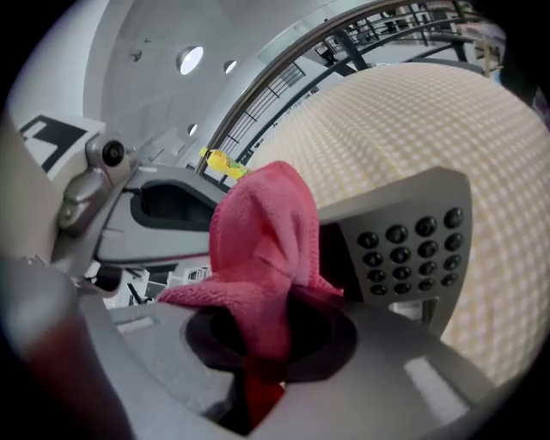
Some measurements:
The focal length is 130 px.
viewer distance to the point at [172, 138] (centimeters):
400.5
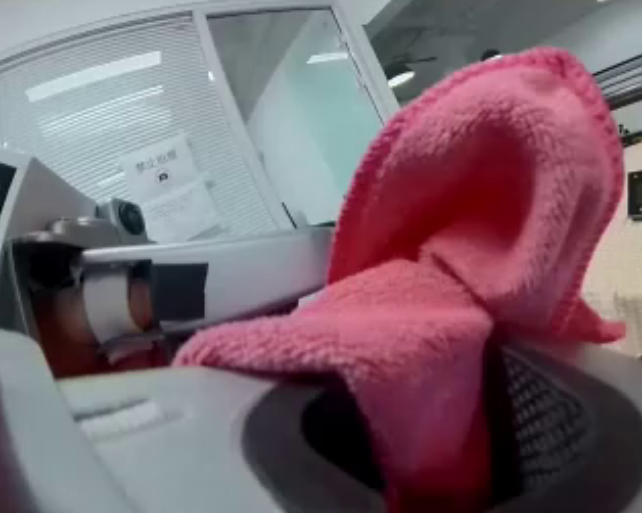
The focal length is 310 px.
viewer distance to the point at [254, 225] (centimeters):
205.5
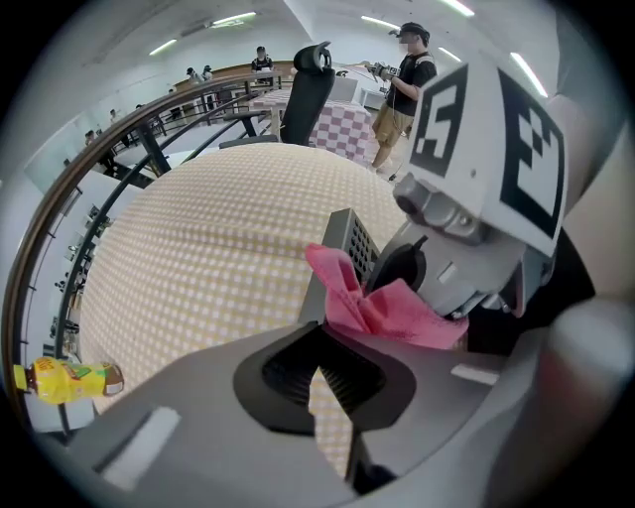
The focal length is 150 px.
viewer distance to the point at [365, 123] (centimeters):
117.5
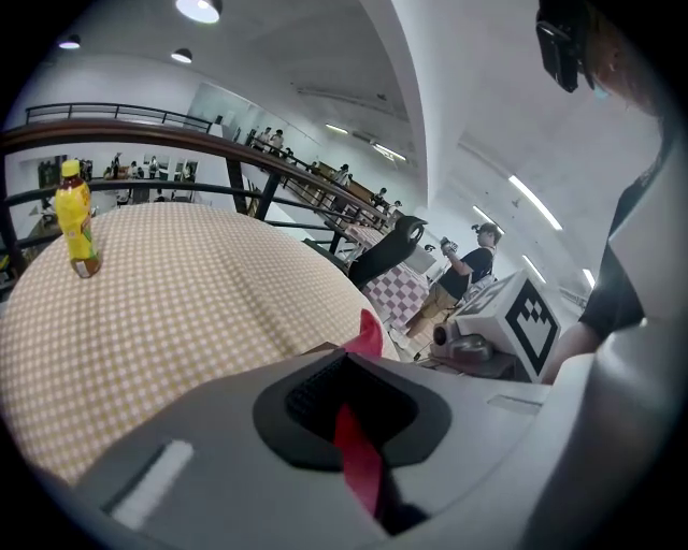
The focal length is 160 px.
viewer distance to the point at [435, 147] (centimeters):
259.6
